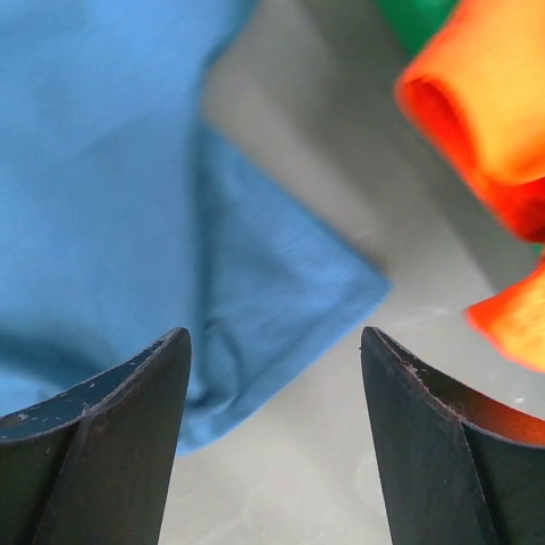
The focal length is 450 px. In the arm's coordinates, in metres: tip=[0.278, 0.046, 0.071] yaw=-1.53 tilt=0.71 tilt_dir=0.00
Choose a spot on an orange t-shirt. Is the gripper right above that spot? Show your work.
Orange t-shirt: at (529, 90)
Where the gripper would land: (272, 298)
Error right in the image ≈ 0.062 m
Error up in the image ≈ 0.072 m
Image right, in the arm's axes = (cos(yaw), sin(yaw)) = (cos(-1.53), sin(-1.53)) = (0.041, -0.999)
Image up, in the arm's axes = (-sin(yaw), cos(yaw)) = (0.999, 0.041)
Move = error right · image right + error up · image up = 0.062 · (0.041, -0.999) + 0.072 · (0.999, 0.041) = (0.074, -0.059) m
Goal = tip + move = (0.278, 0.046) + (0.074, -0.059) = (0.352, -0.013) m
Distance to move = √(0.074² + (-0.059)²) = 0.095 m
Lined up (within 0.02 m)? 0.095 ≥ 0.02, so no
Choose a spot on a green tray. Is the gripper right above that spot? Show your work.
Green tray: at (416, 19)
Where the gripper would land: (272, 298)
Error right in the image ≈ 0.050 m
Error up in the image ≈ 0.109 m
Image right, in the arm's axes = (cos(yaw), sin(yaw)) = (cos(-1.53), sin(-1.53)) = (0.041, -0.999)
Image up, in the arm's axes = (-sin(yaw), cos(yaw)) = (0.999, 0.041)
Move = error right · image right + error up · image up = 0.050 · (0.041, -0.999) + 0.109 · (0.999, 0.041) = (0.111, -0.045) m
Goal = tip + move = (0.278, 0.046) + (0.111, -0.045) = (0.389, 0.001) m
Distance to move = √(0.111² + (-0.045)²) = 0.120 m
Lined up (within 0.02 m)? 0.120 ≥ 0.02, so no
